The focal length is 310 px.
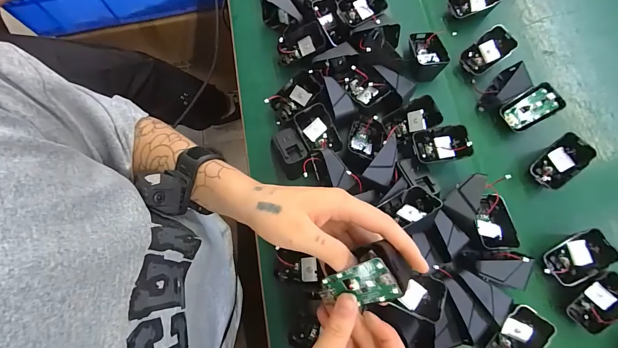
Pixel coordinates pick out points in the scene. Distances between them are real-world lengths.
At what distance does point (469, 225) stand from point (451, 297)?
0.091 metres

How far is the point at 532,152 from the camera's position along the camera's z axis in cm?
44.1

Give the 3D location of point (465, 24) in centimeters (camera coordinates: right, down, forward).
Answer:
(24.9, -23.9, 49.3)

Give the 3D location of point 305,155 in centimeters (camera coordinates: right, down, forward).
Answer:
(-0.4, -2.3, 39.1)

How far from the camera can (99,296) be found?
0.194m

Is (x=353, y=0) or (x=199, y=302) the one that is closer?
(x=199, y=302)

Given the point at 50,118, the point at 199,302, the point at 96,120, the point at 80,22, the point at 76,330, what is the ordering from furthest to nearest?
the point at 80,22 > the point at 199,302 > the point at 96,120 > the point at 50,118 > the point at 76,330

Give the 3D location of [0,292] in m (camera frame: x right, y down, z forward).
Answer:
(-0.144, 0.055, 0.144)

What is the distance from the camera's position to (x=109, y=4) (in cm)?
80.3

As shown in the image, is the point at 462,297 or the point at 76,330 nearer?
the point at 76,330

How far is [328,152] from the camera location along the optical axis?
369mm

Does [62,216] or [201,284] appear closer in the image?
[62,216]

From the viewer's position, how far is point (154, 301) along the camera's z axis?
235 mm

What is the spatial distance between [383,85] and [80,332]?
390mm

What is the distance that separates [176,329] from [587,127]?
56.6cm

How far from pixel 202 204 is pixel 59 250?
14.6 cm

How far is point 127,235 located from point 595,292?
48.9cm

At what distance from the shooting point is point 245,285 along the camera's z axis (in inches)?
19.26

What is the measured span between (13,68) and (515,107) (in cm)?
51.9

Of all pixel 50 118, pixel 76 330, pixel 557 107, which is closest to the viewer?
pixel 76 330

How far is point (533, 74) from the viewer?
45.4 centimetres

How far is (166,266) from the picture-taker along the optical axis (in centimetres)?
25.2

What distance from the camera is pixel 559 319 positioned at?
365 mm
